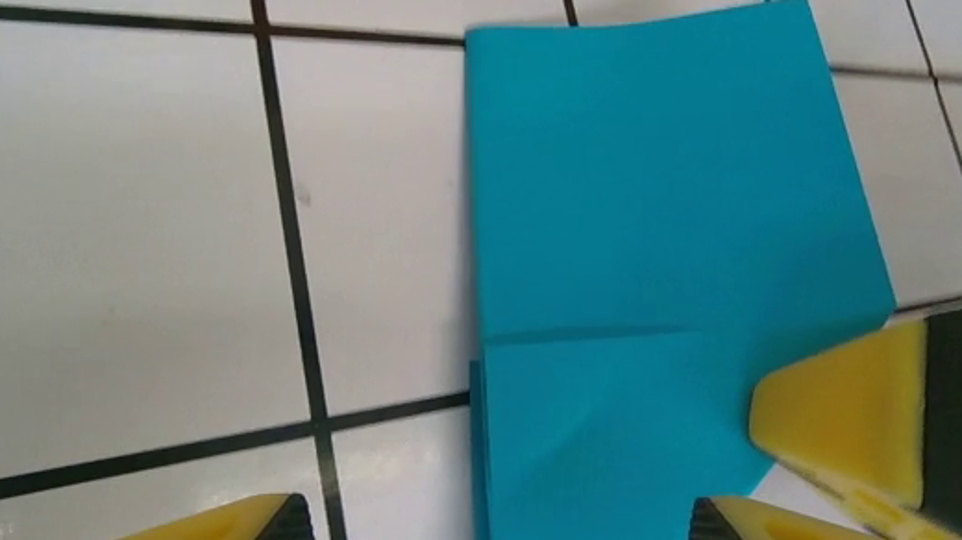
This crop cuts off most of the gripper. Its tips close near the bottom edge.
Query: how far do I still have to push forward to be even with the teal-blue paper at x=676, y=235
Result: about 117 mm
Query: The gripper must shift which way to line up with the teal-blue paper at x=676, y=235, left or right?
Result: right
